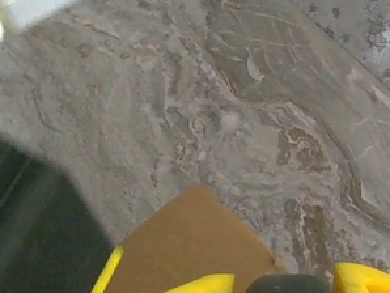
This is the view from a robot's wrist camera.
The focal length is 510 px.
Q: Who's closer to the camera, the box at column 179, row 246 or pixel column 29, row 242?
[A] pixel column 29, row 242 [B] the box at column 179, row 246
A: A
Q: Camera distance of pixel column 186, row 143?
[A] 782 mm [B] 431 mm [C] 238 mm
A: B
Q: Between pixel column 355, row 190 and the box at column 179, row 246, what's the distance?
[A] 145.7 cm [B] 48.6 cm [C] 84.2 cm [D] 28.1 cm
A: D
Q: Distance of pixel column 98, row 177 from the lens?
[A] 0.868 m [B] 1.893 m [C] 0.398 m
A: C
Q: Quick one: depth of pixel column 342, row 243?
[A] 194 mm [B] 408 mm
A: B
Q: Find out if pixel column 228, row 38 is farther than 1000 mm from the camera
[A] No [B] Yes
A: A
